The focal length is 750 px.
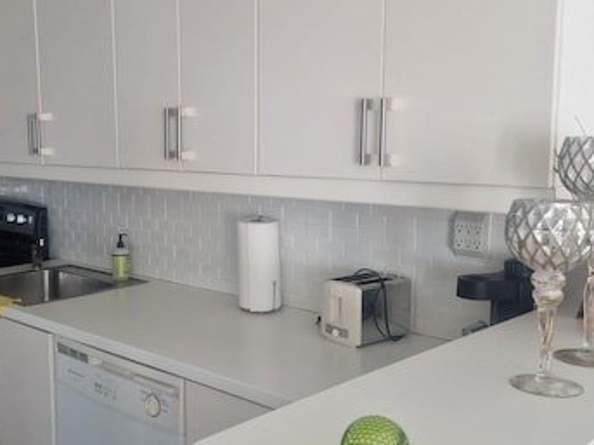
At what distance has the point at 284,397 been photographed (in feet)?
5.37

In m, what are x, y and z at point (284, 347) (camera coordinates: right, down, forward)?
(-0.03, 0.33, 1.99)

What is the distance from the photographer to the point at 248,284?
2317mm

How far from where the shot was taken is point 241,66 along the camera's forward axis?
78.9 inches

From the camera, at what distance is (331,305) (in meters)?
2.02

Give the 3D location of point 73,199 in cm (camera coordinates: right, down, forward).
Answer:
(-97, -10, 314)

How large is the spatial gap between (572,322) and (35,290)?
2.10 metres

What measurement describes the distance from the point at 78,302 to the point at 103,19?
0.94 meters

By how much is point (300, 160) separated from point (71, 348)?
0.90 m

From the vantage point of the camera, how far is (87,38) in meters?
2.42

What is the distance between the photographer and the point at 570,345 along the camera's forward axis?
1.54 metres

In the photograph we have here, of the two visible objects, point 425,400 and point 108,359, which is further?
point 108,359

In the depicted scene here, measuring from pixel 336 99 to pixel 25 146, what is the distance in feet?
4.75

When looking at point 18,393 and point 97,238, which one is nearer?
point 18,393

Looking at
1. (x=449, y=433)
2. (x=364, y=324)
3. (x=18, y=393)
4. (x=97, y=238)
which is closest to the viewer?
(x=449, y=433)

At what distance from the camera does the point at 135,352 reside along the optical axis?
1.96m

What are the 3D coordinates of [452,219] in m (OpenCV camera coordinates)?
(0.41, -0.01, 2.05)

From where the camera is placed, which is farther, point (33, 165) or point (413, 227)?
point (33, 165)

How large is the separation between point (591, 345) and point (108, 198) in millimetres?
2022

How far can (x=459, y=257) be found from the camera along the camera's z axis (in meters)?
2.05

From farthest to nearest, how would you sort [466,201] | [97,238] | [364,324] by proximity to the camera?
1. [97,238]
2. [364,324]
3. [466,201]

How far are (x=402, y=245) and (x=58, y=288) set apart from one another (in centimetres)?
159

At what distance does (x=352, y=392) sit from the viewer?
1.28 m
